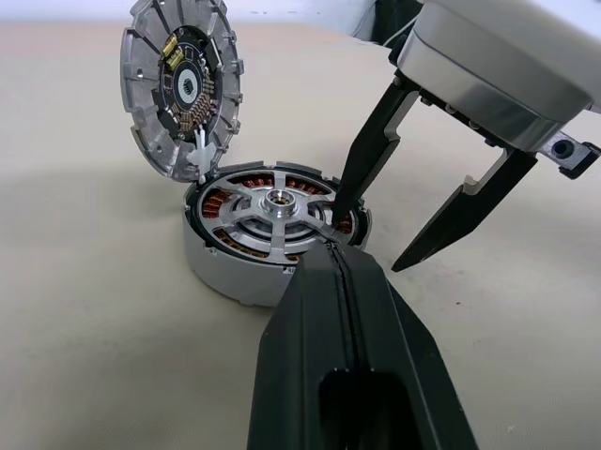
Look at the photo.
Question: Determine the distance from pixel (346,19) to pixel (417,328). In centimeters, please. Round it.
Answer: 112 cm

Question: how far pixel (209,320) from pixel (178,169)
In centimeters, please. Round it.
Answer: 7 cm

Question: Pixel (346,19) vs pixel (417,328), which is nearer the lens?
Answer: pixel (417,328)

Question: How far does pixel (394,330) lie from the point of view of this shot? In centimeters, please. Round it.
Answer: 6 cm

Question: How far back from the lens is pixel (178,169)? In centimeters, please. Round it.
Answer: 17 cm

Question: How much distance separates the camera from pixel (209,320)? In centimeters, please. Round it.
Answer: 15 cm

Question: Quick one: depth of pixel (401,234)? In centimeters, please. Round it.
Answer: 21 cm

